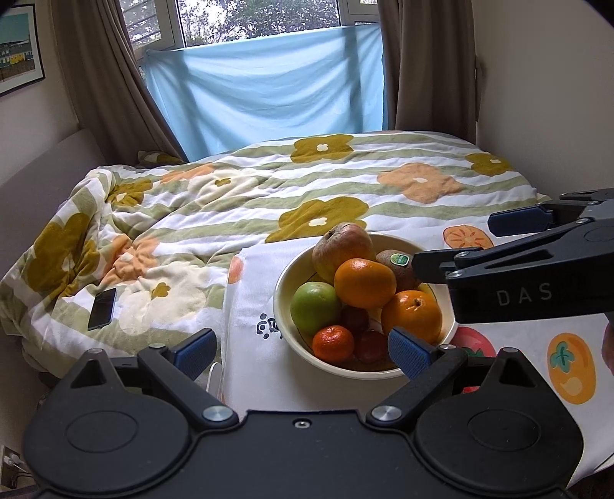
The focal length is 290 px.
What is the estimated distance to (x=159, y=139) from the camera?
1.36 metres

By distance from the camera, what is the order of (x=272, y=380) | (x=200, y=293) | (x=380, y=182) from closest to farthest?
(x=272, y=380) < (x=200, y=293) < (x=380, y=182)

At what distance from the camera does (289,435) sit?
0.183 ft

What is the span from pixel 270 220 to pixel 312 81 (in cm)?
100.1

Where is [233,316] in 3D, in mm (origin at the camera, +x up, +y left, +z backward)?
(-59, 80, -325)

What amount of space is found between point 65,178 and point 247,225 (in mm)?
974

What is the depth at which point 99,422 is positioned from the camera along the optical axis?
0.05 m

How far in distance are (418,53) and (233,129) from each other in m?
1.08

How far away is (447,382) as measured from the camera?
76 millimetres

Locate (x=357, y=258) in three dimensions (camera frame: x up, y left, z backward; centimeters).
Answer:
(0.8, -5.6, -28.9)

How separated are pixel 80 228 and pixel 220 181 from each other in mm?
541

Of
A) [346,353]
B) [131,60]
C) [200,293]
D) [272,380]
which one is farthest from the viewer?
[131,60]

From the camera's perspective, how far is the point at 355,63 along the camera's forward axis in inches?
48.91

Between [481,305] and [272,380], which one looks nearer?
[481,305]

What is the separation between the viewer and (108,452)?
0.129 feet

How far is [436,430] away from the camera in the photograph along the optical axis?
52 mm

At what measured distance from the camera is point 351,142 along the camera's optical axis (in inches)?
44.47

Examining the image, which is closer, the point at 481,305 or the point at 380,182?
the point at 481,305

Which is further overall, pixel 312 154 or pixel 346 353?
pixel 312 154

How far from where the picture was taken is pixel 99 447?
0.04 meters

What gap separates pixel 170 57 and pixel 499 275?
5.608 ft

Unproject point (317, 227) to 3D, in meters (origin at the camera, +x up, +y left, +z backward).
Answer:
(0.100, -0.041, -0.736)

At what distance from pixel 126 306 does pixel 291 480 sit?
0.73m
